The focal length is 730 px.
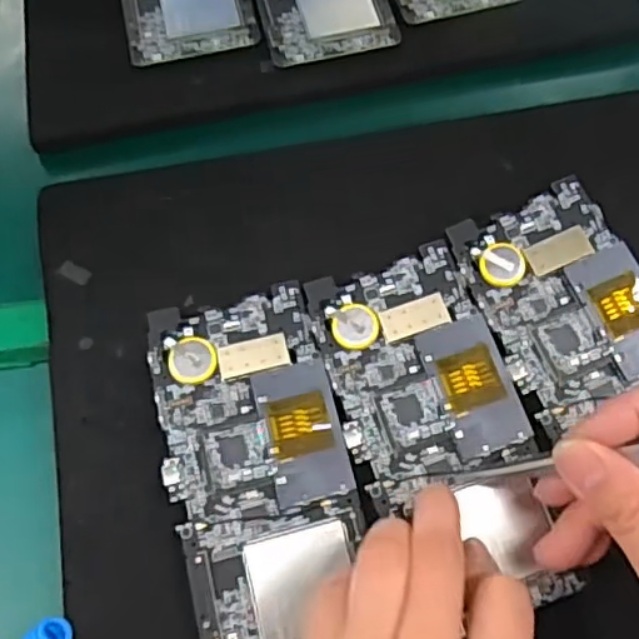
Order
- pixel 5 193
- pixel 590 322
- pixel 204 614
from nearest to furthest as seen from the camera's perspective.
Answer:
pixel 204 614 < pixel 590 322 < pixel 5 193

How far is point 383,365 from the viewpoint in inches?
12.58

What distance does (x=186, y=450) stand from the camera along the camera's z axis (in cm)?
30.9

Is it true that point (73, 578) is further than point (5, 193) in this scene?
No

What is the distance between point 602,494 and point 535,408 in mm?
79

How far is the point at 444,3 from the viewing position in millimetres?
399

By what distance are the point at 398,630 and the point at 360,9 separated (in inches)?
12.40

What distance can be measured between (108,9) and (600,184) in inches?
11.06

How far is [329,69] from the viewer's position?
0.39 metres

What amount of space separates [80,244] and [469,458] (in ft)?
0.65

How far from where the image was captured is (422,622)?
0.788ft

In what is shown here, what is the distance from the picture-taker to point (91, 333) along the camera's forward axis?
33.4 centimetres

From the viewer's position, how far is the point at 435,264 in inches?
13.02

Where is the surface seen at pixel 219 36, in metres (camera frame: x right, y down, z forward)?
(-0.055, -0.155, 0.396)

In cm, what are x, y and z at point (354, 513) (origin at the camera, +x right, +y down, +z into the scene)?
(1.5, 8.0, 30.4)

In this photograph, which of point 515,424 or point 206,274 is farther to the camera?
point 206,274

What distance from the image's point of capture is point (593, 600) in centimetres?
29.1

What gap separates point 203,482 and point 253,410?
0.04 meters

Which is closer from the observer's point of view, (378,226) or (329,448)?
(329,448)

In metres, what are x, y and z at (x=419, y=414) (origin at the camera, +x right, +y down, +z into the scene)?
(0.043, 0.041, 0.313)

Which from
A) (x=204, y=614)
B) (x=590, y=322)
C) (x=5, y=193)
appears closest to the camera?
(x=204, y=614)

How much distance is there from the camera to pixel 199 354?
318mm
